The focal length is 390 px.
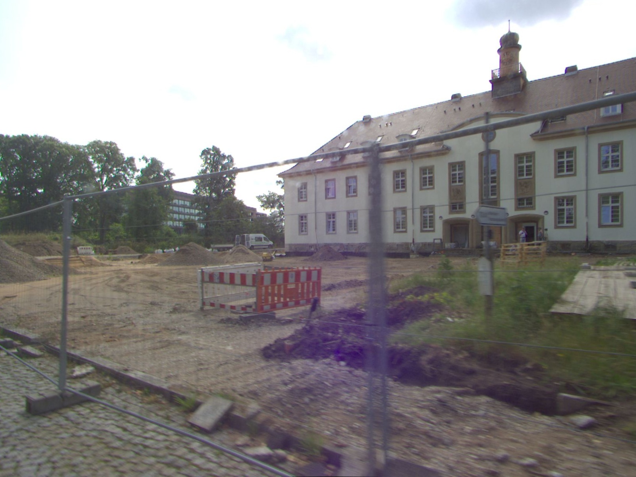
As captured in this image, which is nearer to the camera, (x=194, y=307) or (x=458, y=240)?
(x=194, y=307)

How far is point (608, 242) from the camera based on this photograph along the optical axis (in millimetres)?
29032

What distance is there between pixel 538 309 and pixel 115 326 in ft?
26.2

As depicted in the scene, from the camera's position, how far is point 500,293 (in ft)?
19.8

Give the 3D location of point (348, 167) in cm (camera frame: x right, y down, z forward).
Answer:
(346, -756, 4369)

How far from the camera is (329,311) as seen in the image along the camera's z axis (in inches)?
341

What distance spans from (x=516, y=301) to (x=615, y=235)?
30.5 meters

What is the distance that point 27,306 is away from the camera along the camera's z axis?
12.2m

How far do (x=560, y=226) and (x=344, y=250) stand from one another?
21339 millimetres

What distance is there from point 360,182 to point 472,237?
1343 centimetres

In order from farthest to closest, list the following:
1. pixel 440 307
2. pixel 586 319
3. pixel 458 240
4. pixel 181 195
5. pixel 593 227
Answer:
pixel 458 240, pixel 593 227, pixel 440 307, pixel 586 319, pixel 181 195

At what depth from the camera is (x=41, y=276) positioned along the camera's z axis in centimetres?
2237

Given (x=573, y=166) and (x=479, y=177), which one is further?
(x=479, y=177)

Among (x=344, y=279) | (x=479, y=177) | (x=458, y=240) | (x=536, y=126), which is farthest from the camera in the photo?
(x=458, y=240)

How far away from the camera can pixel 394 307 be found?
22.4ft

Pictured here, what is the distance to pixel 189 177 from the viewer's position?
2.86 meters

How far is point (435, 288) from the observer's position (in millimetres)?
8265

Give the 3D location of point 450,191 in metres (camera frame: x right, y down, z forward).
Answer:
(12.55, -4.29, 36.60)

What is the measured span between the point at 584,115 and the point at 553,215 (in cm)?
3502

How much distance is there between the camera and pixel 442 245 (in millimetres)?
37124

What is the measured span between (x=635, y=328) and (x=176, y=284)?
1758cm

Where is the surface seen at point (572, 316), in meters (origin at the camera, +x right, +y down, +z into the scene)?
(3.07, 0.91, 4.60)

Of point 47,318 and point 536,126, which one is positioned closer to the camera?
point 536,126
